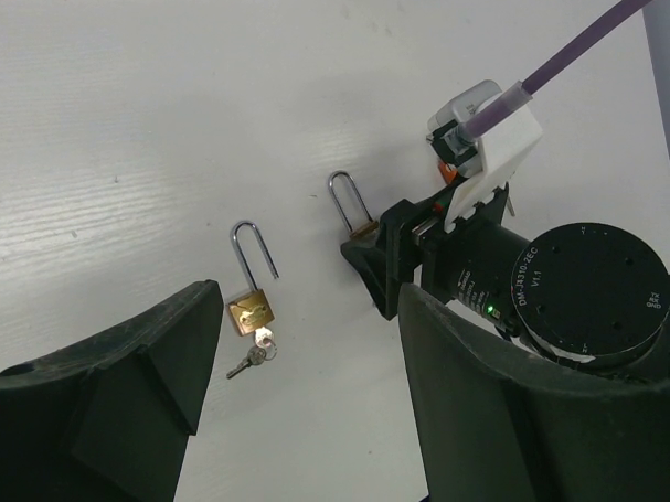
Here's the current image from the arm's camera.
- Does the key at 253,355 lie on the left-hand or right-hand side of the gripper?
= left
- By how much should the gripper move forward to bring its tips level with the key at 253,355? (Unit: millimeters) Roughly is fine. Number only.
= 60
